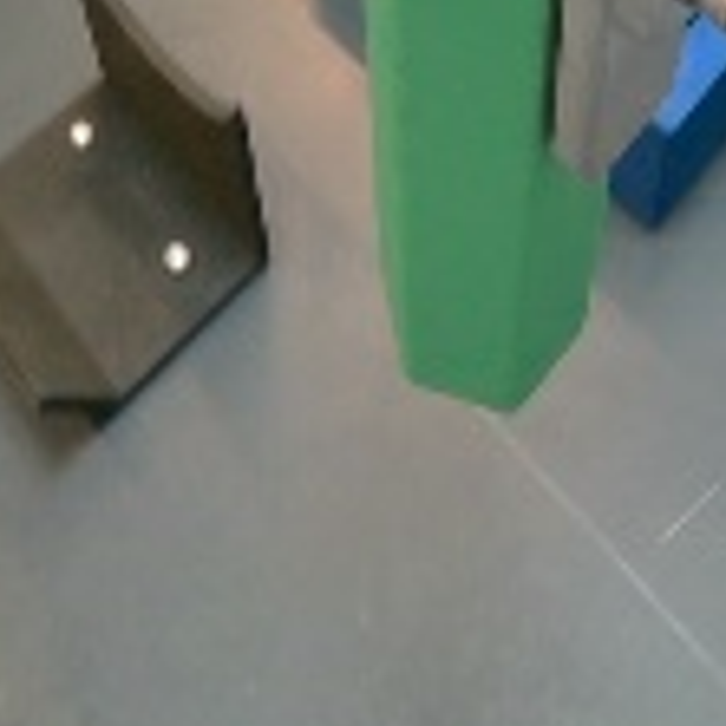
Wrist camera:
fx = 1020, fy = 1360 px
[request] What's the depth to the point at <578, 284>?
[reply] 0.176 metres
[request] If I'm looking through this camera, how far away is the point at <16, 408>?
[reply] 0.428 metres
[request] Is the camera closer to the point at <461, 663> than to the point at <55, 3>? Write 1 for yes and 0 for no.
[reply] 1
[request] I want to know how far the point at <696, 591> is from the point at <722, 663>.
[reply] 0.021 metres
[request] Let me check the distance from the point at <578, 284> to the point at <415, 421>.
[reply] 0.236 metres
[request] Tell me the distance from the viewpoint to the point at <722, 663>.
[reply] 0.360 metres
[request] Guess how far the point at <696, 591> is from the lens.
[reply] 0.372 metres
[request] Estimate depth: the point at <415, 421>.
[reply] 0.410 metres
